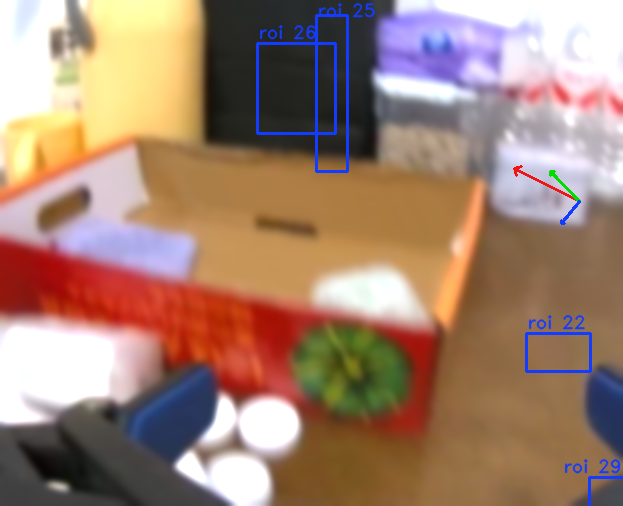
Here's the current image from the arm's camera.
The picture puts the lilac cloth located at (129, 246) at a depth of 428mm.
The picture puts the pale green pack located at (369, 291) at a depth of 304mm.
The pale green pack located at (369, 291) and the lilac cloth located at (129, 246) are 215mm apart.
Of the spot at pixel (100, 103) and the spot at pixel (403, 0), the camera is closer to the spot at pixel (100, 103).
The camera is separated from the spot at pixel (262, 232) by 499mm.
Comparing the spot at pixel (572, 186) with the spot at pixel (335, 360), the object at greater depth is the spot at pixel (572, 186).
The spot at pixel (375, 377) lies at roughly 258mm from the camera.
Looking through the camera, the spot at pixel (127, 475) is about 71mm away.
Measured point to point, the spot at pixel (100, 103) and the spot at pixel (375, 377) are 433mm apart.
